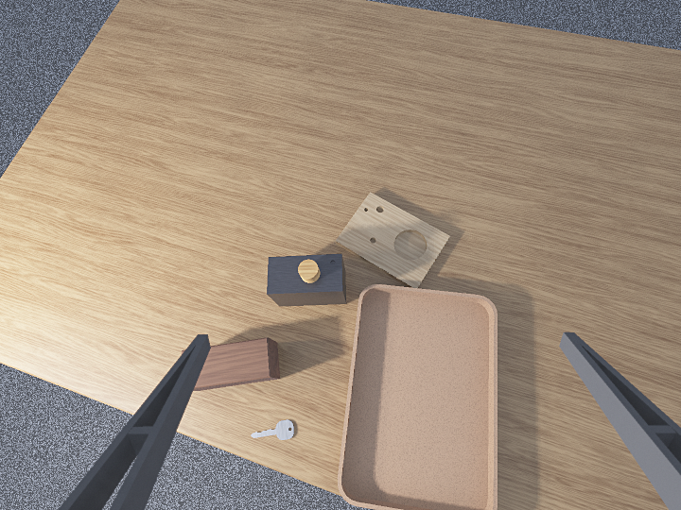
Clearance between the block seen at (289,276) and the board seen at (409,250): 2.6 cm
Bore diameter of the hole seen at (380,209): 1.1 cm
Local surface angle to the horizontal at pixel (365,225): 0 deg
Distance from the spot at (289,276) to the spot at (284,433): 19.5 cm
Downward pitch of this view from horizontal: 70 deg
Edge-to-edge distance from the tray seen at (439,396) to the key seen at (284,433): 6.1 cm
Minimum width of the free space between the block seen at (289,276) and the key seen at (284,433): 14.4 cm
